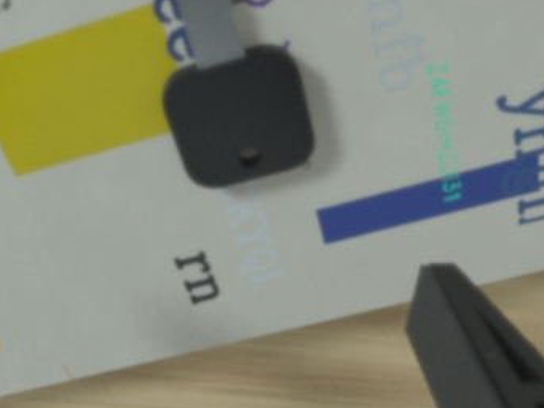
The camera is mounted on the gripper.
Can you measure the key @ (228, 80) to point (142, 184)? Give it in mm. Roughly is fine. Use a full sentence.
The segment joining the key @ (228, 80) and point (142, 184) has a length of 26 mm.
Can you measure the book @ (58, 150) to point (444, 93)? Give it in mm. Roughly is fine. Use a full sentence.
A straight line from the book @ (58, 150) to point (444, 93) would be 65 mm long.
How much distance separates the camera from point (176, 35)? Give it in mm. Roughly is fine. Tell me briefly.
Point (176, 35) sits 104 mm from the camera.
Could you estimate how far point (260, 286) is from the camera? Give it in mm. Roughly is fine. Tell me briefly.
The z-distance from the camera to point (260, 286) is 137 mm.
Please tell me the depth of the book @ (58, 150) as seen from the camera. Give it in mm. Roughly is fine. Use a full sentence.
In camera coordinates, the book @ (58, 150) has a depth of 113 mm.
